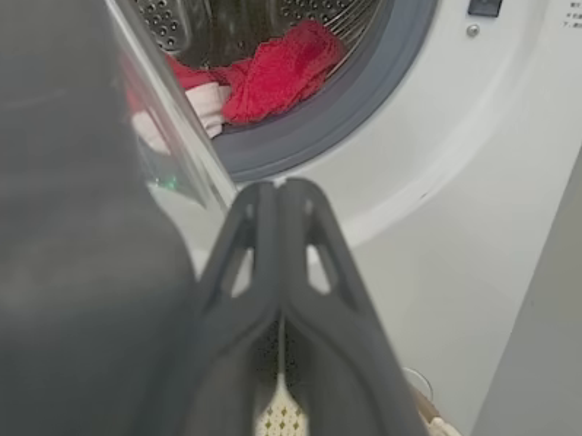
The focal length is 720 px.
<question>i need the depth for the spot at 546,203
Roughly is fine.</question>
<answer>Approx. 56 cm</answer>
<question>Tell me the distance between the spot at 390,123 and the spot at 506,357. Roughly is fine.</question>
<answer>Approx. 43 cm</answer>
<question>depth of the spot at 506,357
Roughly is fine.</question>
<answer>Approx. 86 cm</answer>
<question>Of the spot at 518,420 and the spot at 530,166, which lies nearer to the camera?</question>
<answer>The spot at 530,166</answer>
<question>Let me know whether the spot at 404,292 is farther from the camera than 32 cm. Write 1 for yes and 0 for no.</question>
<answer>1</answer>
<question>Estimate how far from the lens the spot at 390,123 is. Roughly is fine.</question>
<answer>Approx. 54 cm</answer>
